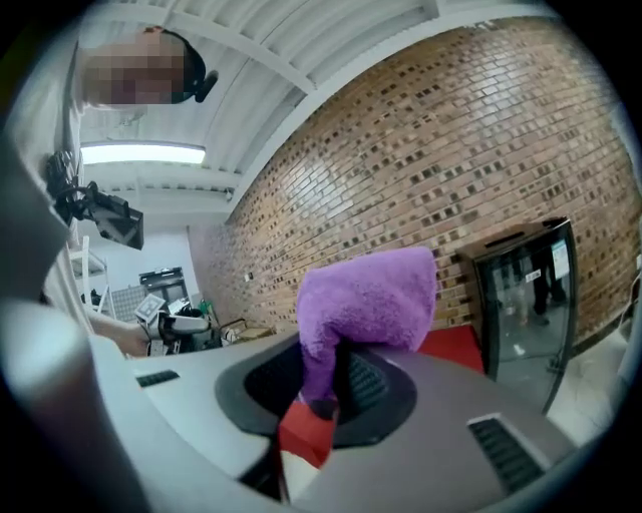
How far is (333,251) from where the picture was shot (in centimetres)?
112.3

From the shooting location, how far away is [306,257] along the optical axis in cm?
129.8

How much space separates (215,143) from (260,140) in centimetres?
56.8

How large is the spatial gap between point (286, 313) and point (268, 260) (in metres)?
0.64

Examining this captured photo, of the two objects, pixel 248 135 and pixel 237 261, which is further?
pixel 237 261

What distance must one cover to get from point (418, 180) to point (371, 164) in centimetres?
31.1

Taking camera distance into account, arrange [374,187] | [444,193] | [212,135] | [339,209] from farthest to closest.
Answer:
[212,135], [339,209], [374,187], [444,193]

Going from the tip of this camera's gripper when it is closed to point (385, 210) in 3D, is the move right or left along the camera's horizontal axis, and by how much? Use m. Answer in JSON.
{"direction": "right", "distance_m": 0.406}

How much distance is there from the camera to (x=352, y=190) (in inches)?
37.86

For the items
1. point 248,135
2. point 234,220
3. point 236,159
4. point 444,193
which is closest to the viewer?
point 444,193

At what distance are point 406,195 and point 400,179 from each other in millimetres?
103

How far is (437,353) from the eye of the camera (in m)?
0.41

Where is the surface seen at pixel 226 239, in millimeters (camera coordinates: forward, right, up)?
(2470, -1685, 259)

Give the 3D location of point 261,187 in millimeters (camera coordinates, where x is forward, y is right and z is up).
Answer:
(1602, -674, 770)

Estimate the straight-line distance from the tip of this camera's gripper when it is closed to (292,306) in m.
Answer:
1.53

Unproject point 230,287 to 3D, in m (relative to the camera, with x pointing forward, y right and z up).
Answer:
(2.656, -1.738, -0.639)

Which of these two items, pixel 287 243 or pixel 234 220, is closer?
pixel 287 243

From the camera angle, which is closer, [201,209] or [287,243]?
[287,243]

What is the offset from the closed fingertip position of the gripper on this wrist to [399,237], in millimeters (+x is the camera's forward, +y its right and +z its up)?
(717, 477, 149)

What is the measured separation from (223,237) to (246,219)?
106.9cm

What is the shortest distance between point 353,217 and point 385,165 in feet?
1.28

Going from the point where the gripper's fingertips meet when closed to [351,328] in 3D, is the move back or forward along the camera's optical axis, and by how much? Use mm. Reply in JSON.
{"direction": "back", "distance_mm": 19}

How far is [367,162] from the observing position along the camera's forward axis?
34.11 inches

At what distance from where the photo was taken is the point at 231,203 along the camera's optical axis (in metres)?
2.19

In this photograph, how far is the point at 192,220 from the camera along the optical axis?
2.03 m

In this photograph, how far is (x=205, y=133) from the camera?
116.9cm

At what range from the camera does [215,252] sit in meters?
3.03
